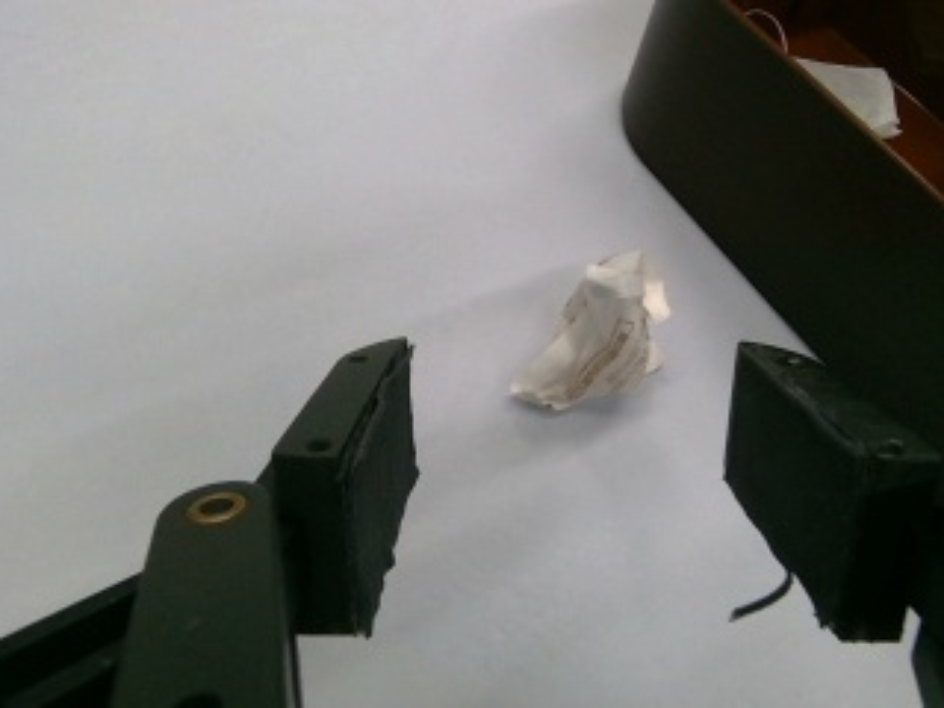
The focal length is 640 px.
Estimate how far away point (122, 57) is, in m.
0.212
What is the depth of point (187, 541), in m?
0.063
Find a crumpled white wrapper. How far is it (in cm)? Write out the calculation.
Location: (600, 331)
Endpoints: (562, 315), (648, 373)
Span in the image = √((648 − 562)² + (373 − 315)²) = 104 px
True span ≈ 2.7 cm
Distance from the camera = focal length × true span ÷ span in the image = 640 × 2.7 ÷ 104 = 16.6 cm
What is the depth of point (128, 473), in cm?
15.1
